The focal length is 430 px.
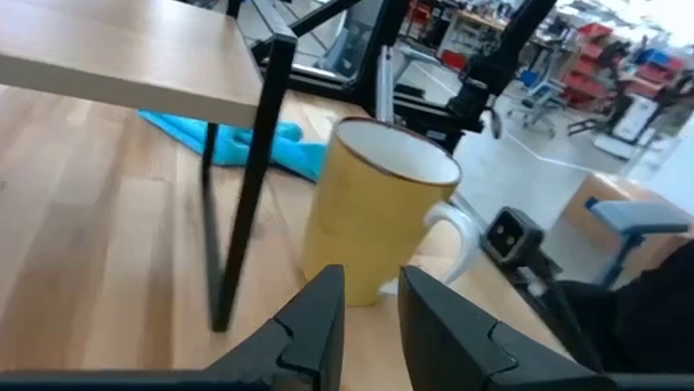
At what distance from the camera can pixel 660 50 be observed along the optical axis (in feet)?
12.515

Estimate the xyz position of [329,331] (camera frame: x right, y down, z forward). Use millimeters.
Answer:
(-3, 23, 71)

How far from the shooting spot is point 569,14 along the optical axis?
403.0 cm

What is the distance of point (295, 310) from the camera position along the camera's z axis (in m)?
0.077

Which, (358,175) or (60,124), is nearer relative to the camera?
(358,175)

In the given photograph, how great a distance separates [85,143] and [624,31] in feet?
15.546

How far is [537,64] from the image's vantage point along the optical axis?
13.681 feet

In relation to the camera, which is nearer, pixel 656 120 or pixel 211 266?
pixel 211 266

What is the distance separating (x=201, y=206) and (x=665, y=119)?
4.620m

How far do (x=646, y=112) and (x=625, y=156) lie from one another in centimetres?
40.5

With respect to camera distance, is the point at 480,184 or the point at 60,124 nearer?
the point at 60,124

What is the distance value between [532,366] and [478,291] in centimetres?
35.9

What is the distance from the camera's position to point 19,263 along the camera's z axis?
25.8cm

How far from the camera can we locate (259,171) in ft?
0.696

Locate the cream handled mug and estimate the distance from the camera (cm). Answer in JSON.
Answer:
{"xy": [378, 208], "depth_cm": 27.7}

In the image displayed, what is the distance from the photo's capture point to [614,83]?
3967 mm

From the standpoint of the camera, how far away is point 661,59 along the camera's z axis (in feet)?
12.532

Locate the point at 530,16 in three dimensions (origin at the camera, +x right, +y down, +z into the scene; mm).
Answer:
(313, -303, 747)
